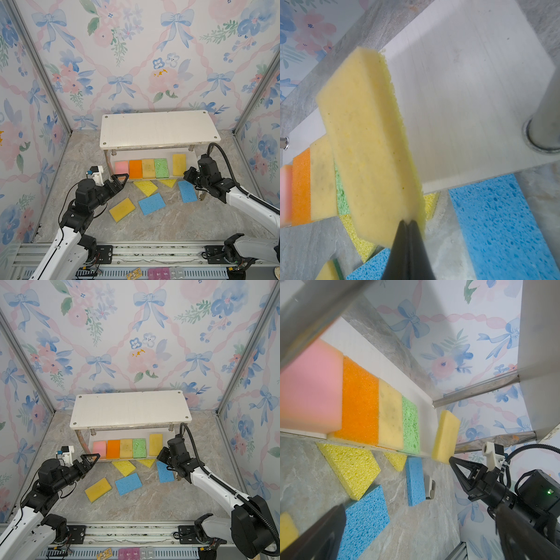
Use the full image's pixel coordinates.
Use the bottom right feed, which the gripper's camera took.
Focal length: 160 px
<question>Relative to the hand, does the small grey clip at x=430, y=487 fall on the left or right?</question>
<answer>Right</answer>
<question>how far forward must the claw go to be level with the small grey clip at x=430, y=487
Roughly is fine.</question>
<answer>About 29 centimetres</answer>
